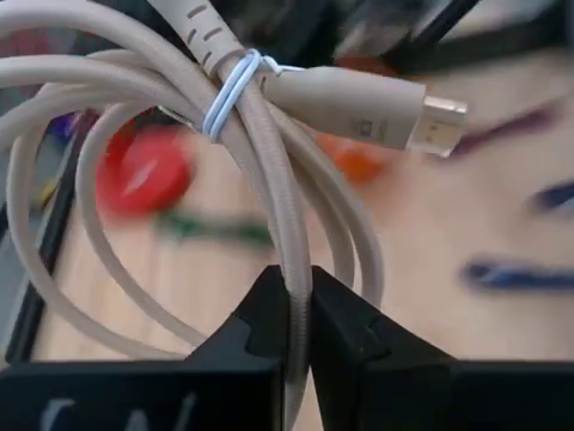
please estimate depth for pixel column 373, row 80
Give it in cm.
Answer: approx. 10.0 centimetres
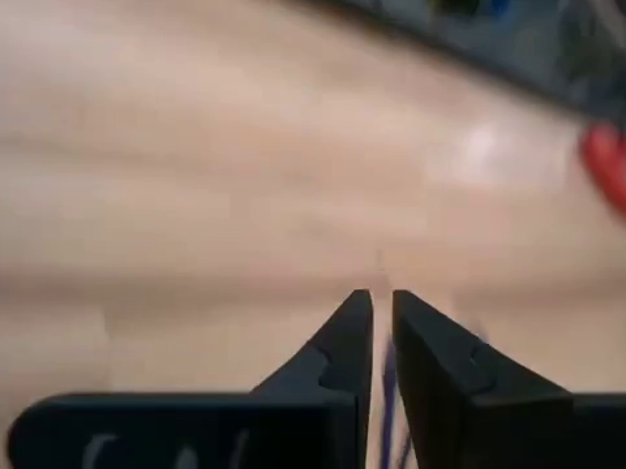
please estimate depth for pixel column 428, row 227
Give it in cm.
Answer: approx. 31.4 centimetres
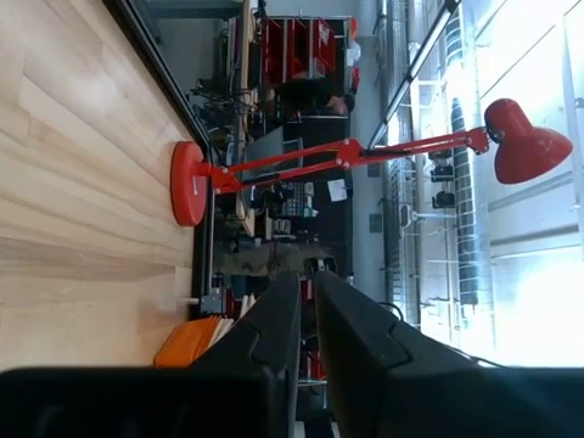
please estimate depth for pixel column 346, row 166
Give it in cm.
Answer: approx. 69.3 centimetres
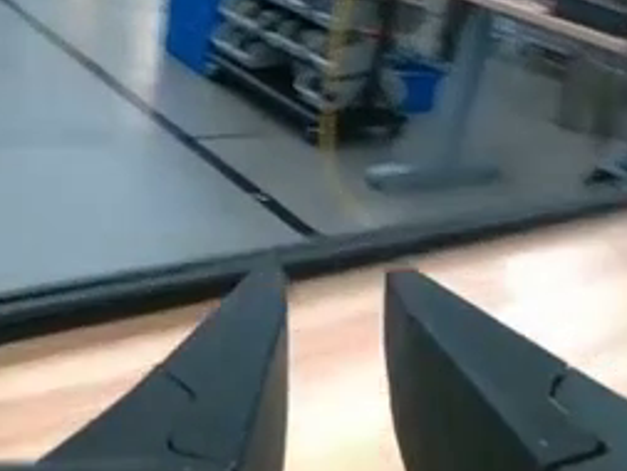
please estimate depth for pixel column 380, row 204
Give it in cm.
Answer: approx. 290.0 centimetres
